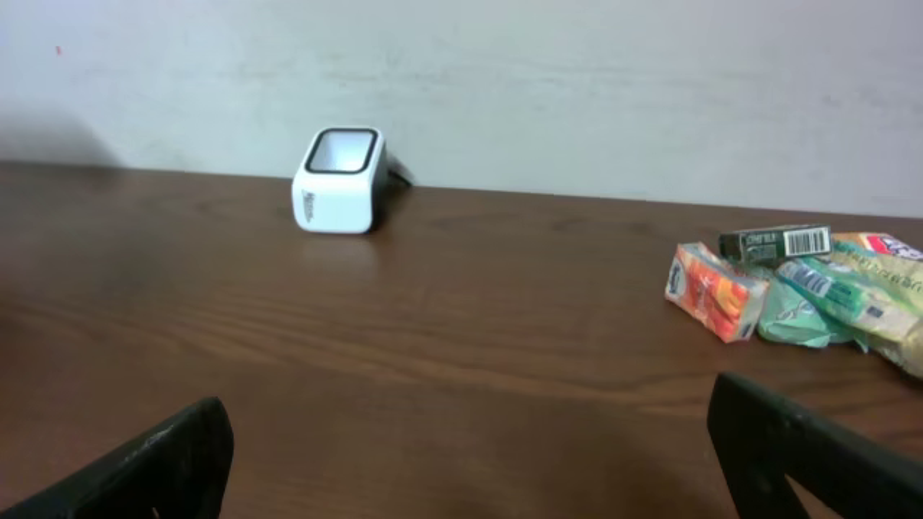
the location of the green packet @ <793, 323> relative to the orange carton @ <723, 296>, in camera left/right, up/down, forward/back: 50 mm to the right, 20 mm down and 5 mm back
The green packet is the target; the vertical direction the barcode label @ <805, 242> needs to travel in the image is down.
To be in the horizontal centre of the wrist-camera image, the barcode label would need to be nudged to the left.
